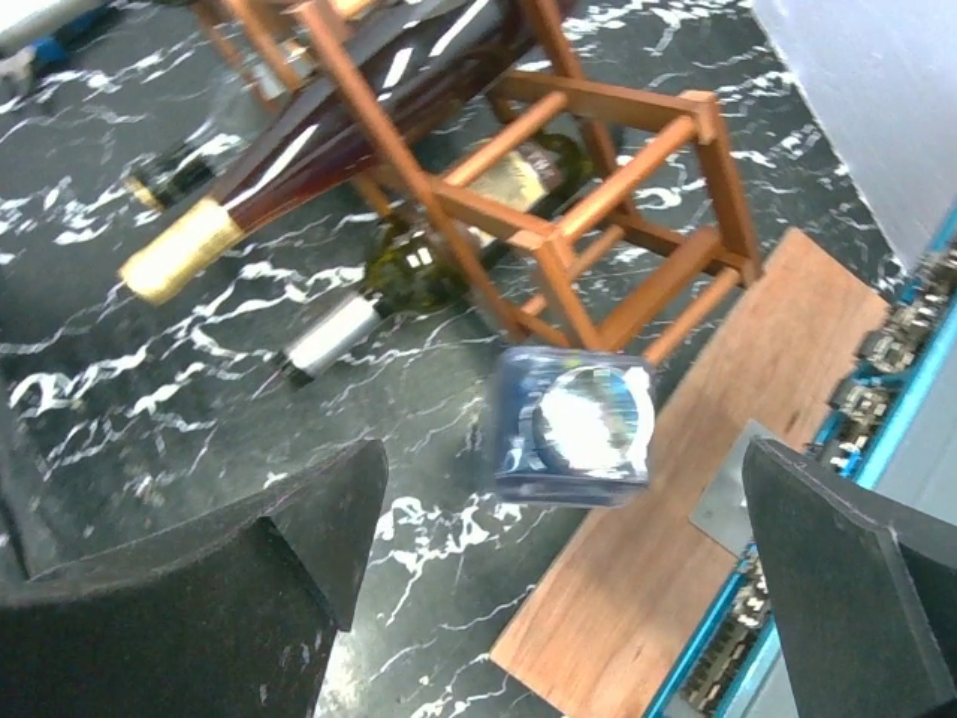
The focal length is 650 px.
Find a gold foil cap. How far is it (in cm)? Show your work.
Position in the image: (204, 232)
Opposite edges: (133, 292), (228, 213)
Size in the image = sqrt((228 - 133)^2 + (292 - 213)^2) = 124 px
Actual size ≈ 6.7 cm
Depth = focal length * actual size / size in the image = 650 * 6.7 / 124 = 35.1 cm
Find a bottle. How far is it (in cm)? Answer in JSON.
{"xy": [453, 48], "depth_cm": 37.9}
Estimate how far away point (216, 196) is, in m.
0.360
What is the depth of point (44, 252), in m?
0.473
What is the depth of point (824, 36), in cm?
57.7
